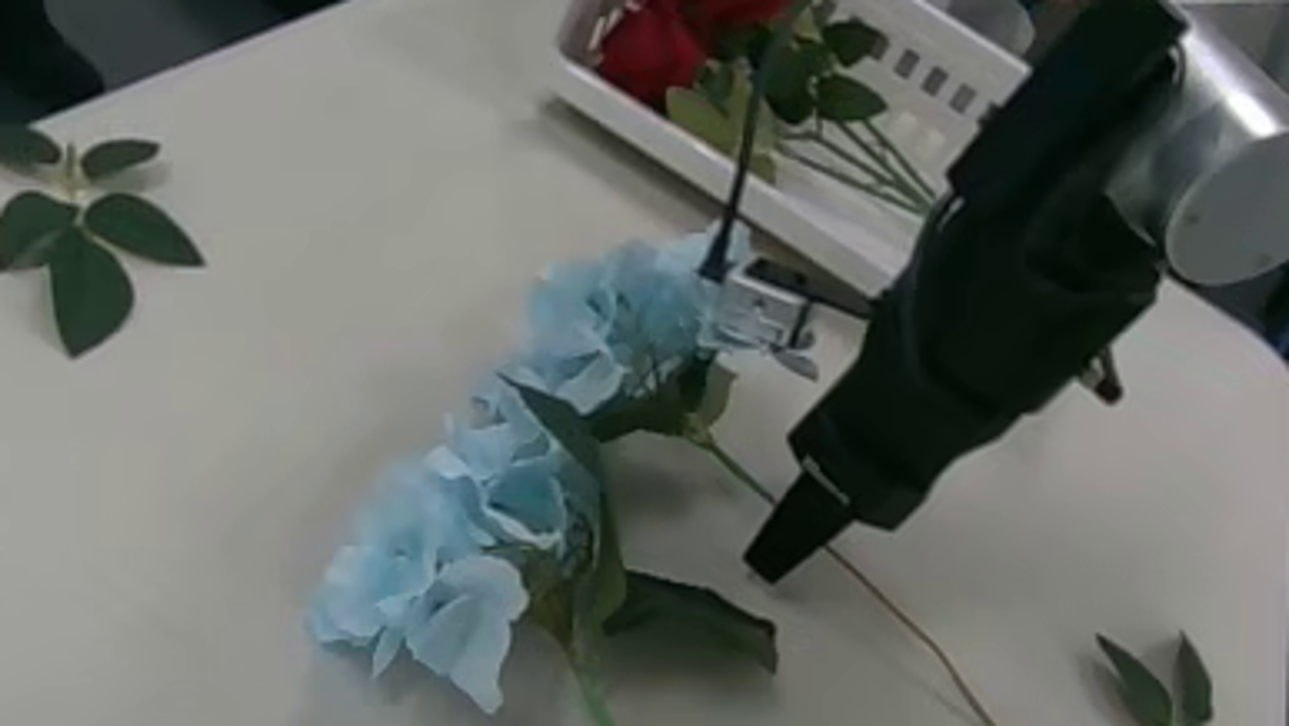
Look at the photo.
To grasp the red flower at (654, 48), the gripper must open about 62 mm.
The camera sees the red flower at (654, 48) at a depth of 867 mm.
